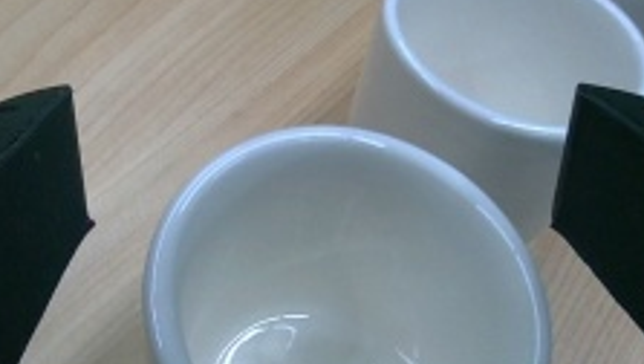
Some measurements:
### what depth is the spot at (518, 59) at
About 171mm

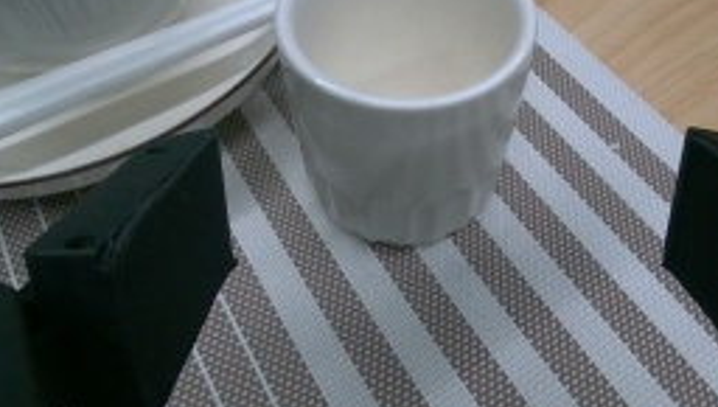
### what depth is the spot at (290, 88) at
About 148mm

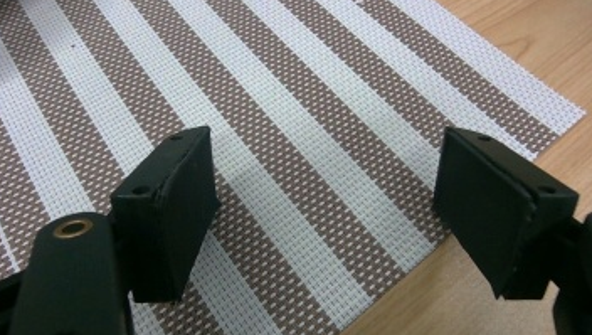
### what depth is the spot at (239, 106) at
About 118mm

